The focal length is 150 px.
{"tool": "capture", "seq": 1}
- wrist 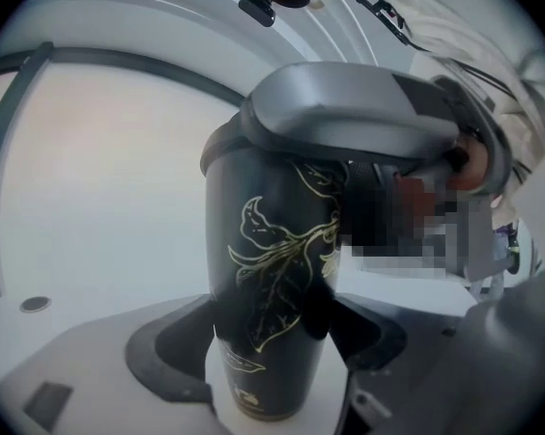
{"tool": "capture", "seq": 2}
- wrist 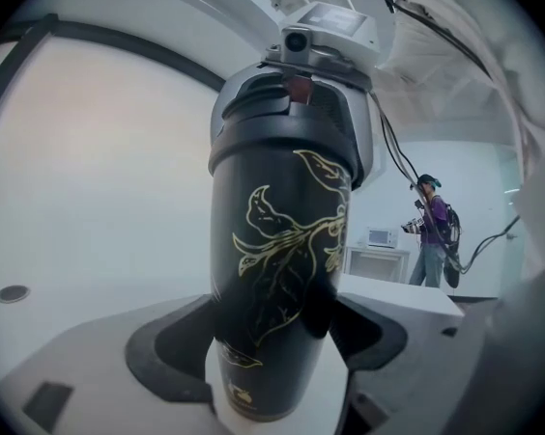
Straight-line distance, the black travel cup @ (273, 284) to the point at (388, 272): 261.5 centimeters.
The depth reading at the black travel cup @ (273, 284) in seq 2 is 7.3 centimeters.
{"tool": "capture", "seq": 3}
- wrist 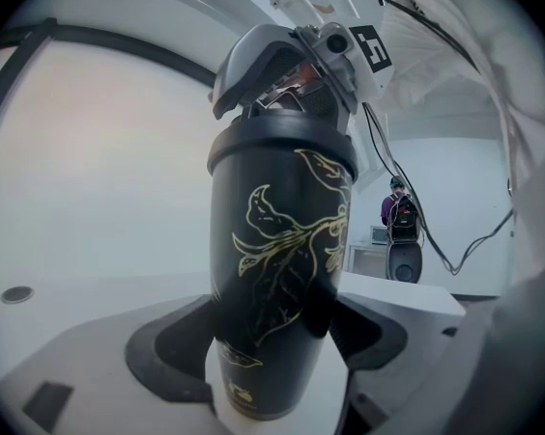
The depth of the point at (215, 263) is 8.8 centimeters.
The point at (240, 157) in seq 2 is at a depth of 7.9 centimeters.
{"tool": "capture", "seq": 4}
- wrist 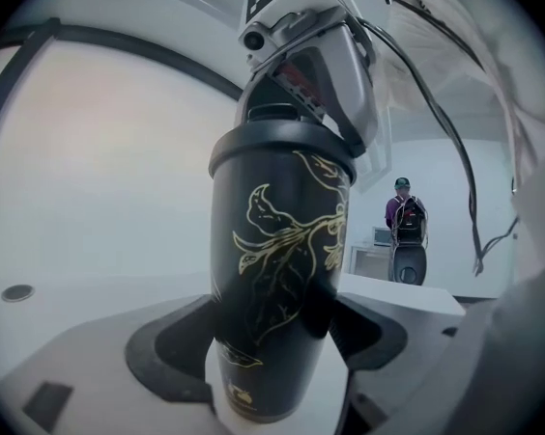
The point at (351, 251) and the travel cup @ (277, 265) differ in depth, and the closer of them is the travel cup @ (277, 265).
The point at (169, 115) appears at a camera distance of 56.1 centimeters.
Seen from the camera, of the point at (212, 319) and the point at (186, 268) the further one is the point at (186, 268).
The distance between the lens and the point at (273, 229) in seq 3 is 7.4 centimeters.
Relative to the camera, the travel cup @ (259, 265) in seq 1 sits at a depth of 7.2 centimeters.
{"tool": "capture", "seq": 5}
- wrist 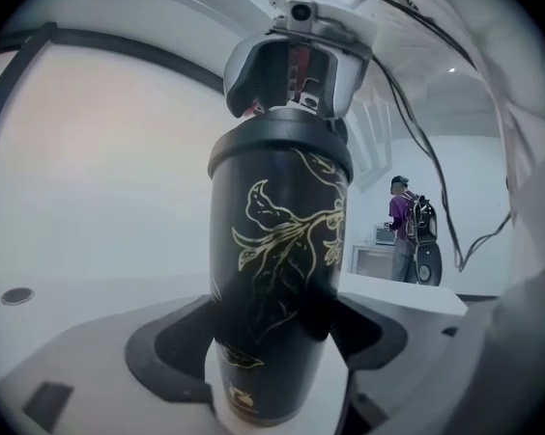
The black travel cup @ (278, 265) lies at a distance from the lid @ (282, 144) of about 6.7 centimeters.
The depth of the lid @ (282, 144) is 7.7 centimeters.
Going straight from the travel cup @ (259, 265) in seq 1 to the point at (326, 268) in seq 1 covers 3.9 centimeters.
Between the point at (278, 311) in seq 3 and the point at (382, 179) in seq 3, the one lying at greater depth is the point at (382, 179) in seq 3.
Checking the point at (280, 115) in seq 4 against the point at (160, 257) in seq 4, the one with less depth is the point at (280, 115) in seq 4.
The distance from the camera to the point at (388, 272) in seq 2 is 180.1 centimeters.
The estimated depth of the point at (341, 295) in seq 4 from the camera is 9.1 centimeters.
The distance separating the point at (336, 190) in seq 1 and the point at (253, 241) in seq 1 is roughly 5.6 centimeters.
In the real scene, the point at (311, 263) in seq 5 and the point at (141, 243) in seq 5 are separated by 72.7 centimeters, point to point.
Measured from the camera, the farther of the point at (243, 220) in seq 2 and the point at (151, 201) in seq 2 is the point at (151, 201) in seq 2.
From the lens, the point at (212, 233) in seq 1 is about 8.4 centimeters away.
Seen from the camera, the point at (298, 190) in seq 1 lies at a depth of 7.3 centimeters.
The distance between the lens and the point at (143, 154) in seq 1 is 51.4 centimeters.
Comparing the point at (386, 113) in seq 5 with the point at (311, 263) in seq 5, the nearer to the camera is the point at (311, 263) in seq 5.
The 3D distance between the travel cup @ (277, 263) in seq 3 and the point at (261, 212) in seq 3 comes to 2.8 centimeters.
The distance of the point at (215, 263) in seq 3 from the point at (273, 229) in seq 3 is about 4.7 centimeters.
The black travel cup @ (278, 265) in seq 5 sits 7.5 centimeters from the camera.
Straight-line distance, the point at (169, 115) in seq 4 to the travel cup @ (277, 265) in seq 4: 90.2 centimeters.
